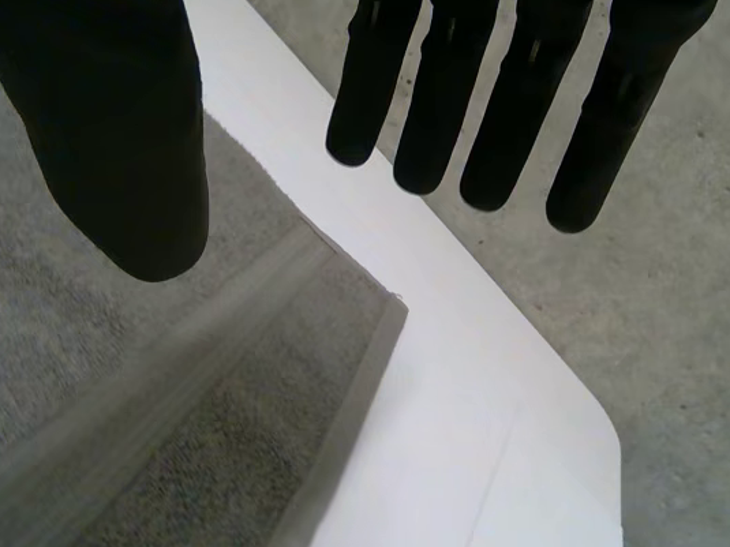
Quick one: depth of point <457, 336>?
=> 44.1 centimetres
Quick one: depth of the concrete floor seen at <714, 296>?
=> 51.2 centimetres
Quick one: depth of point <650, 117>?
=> 49.5 centimetres
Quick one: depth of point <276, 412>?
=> 25.5 centimetres
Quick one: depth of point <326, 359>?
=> 30.5 centimetres
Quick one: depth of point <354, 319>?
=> 34.8 centimetres
